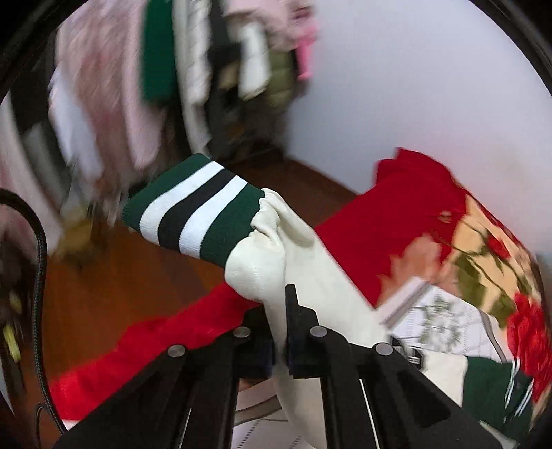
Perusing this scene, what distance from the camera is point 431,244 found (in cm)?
40.8

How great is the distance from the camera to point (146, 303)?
718 mm

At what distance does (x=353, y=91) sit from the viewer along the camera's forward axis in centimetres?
86.7

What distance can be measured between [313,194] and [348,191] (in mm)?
229

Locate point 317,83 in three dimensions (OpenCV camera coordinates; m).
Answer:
(0.236, -0.862, 0.985)

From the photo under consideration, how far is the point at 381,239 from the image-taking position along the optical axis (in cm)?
40.3

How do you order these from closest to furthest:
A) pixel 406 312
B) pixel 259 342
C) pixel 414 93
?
pixel 259 342 → pixel 406 312 → pixel 414 93

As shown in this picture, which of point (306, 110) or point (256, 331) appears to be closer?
point (256, 331)

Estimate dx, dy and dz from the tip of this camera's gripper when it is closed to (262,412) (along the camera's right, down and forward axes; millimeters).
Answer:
(-17, 183, 54)

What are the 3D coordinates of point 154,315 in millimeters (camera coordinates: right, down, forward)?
(-486, 330, 690)

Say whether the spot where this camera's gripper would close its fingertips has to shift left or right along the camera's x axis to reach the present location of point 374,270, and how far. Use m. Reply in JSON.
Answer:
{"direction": "right", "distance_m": 0.179}

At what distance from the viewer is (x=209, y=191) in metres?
0.110

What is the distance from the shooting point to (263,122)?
146.6 centimetres

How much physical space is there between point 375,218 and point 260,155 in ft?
3.948

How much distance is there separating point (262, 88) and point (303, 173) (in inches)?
27.60

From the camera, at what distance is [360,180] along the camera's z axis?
1138mm

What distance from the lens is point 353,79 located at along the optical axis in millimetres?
827

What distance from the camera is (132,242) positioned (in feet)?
3.031

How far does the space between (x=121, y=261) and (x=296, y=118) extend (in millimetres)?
1347

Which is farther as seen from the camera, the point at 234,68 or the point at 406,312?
the point at 234,68

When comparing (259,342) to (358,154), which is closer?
(259,342)

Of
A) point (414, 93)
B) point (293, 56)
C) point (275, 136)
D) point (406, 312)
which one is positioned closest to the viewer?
point (406, 312)

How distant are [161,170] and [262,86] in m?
0.848

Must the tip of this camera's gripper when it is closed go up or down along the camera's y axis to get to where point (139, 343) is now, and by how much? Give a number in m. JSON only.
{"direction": "down", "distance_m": 0.128}

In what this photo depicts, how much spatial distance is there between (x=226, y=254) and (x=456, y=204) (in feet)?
2.702

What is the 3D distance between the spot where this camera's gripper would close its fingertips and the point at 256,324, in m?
0.046

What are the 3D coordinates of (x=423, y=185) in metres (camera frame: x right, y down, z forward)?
(0.504, -0.158, 0.586)
